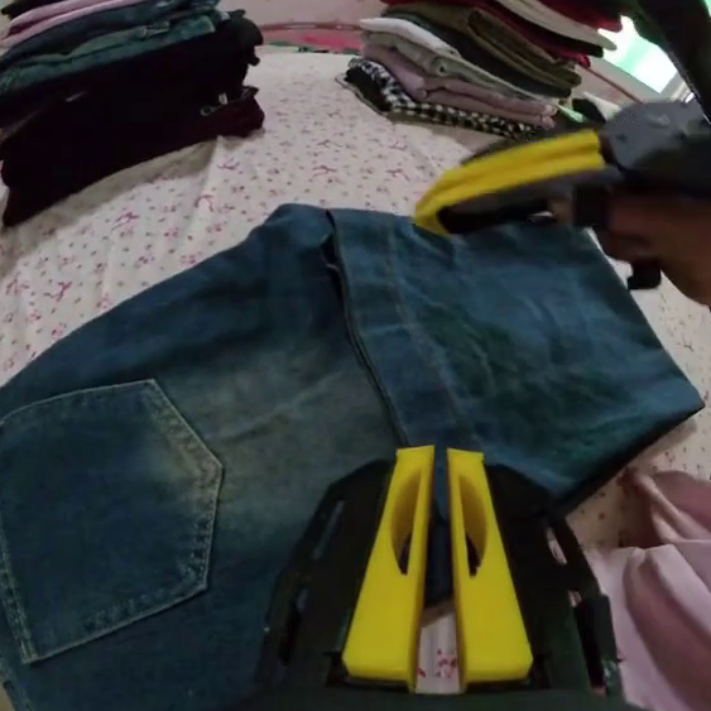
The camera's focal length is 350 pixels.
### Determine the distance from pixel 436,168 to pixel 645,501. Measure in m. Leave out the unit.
0.500

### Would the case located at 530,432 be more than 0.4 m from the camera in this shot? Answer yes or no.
No case in this image

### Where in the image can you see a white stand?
Not visible

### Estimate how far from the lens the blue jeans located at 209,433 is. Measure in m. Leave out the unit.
0.228

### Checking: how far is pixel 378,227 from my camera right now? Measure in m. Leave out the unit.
0.340

